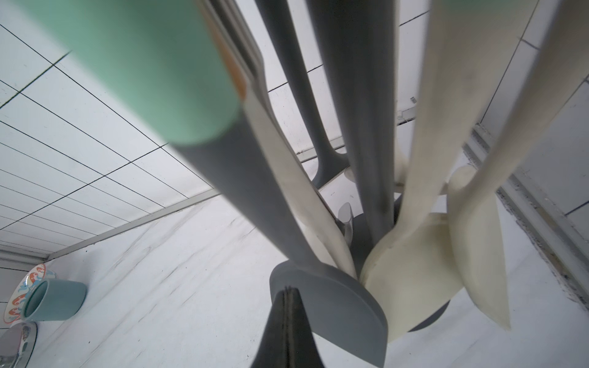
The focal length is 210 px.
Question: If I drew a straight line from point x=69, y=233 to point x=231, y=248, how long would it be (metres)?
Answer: My estimate is 0.551 metres.

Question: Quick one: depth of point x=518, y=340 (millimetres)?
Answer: Maybe 199 millimetres.

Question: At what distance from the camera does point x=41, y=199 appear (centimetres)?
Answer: The camera is 46.1 centimetres from point x=41, y=199.

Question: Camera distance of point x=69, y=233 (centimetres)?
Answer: I'd say 58.1 centimetres.

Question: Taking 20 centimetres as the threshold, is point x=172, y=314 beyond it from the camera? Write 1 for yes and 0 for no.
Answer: 1

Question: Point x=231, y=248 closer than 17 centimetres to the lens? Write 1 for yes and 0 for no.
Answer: 0

